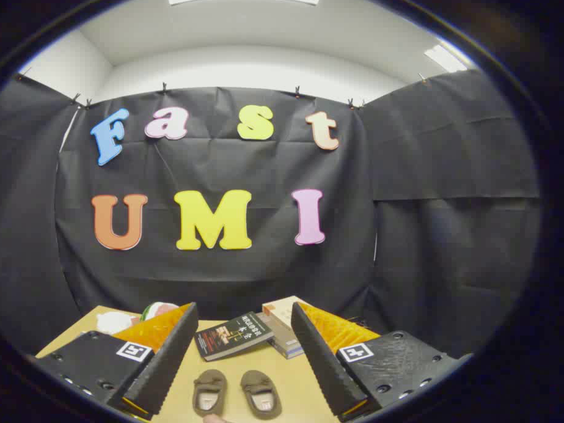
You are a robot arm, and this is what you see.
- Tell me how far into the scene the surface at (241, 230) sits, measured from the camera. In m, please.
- 0.893 m.
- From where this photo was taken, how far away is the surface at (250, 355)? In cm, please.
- 48.7 cm.
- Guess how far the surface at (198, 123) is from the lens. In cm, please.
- 89.3 cm.
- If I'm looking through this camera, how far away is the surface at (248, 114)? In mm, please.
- 989 mm.
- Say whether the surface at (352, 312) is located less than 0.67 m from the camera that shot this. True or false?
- False.
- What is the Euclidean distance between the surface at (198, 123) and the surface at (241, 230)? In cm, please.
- 69.5 cm.
